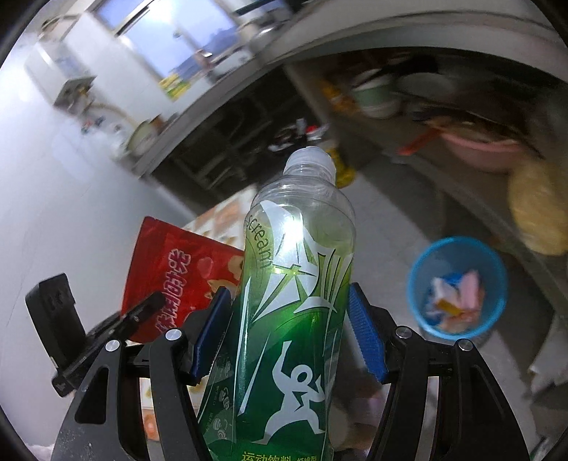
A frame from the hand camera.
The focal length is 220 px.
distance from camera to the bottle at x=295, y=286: 9.2 cm.
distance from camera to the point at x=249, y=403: 6.7 cm.
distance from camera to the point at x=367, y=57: 73.0 cm.
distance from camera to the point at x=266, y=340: 8.2 cm.
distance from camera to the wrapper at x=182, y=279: 21.4 cm.
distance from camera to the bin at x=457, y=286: 44.3 cm.
